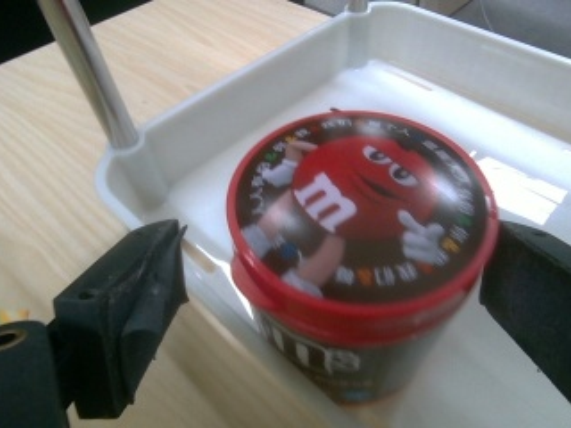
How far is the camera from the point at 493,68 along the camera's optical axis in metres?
0.218

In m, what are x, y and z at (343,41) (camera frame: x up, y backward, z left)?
(0.110, -0.246, -0.037)

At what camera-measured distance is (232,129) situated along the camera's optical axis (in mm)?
212

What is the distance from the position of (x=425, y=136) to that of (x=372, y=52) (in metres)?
0.191

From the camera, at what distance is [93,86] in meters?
0.145

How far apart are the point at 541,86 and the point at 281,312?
0.213m

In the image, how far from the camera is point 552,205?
0.598ft

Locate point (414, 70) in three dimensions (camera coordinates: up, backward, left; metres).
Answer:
(0.093, -0.249, -0.084)

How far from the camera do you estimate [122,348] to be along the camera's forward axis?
0.063m

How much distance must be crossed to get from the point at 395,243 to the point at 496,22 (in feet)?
5.856

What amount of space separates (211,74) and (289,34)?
0.281 feet

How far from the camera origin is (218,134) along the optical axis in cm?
20.6

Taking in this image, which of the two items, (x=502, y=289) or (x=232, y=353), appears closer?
(x=502, y=289)

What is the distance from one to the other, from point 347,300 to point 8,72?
41.0cm

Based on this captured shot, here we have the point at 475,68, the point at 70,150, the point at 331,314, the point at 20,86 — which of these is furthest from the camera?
the point at 20,86

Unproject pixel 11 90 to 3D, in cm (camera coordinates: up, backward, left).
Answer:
(10.6, -33.5, 23.4)

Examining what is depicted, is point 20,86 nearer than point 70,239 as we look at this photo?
No

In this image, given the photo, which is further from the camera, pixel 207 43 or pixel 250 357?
pixel 207 43

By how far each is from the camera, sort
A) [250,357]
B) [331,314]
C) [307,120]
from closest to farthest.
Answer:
1. [331,314]
2. [307,120]
3. [250,357]

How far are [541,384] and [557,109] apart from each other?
144 mm

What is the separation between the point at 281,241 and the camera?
0.076 metres

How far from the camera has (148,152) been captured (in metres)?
0.175

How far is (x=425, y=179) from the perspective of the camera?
0.083 meters
